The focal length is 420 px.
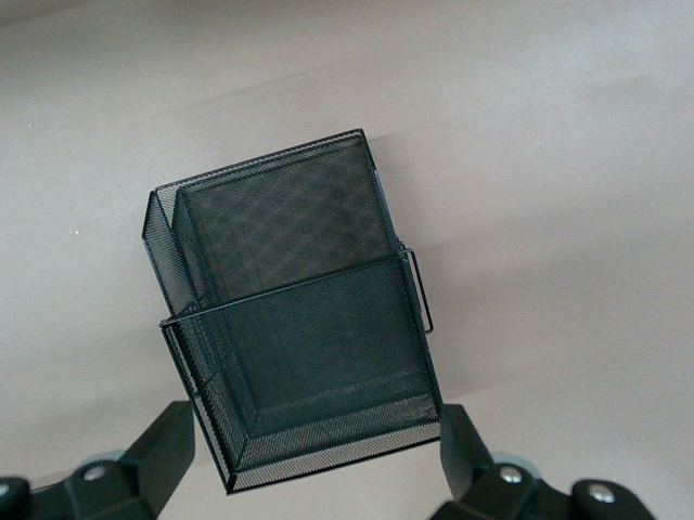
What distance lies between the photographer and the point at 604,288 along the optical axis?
559 millimetres

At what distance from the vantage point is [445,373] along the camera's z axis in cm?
57.8

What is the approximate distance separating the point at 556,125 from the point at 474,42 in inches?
5.71

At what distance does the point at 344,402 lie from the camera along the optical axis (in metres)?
0.556

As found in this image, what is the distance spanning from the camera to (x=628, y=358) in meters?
0.576

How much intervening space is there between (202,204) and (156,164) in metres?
0.076

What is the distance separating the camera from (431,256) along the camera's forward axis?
0.550 metres

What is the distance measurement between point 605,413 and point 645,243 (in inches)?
9.64

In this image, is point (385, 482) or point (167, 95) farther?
point (385, 482)

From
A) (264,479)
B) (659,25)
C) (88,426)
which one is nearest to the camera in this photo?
(264,479)

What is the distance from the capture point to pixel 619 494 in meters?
0.094

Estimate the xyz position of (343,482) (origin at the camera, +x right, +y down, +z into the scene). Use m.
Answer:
(-0.009, 0.322, 0.607)

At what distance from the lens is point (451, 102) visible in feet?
1.699

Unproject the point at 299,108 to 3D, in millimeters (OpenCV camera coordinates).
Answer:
(-62, -189, 518)

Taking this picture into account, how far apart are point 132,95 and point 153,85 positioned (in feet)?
0.096

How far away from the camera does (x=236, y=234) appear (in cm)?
54.1

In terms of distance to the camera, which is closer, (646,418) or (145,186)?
(145,186)
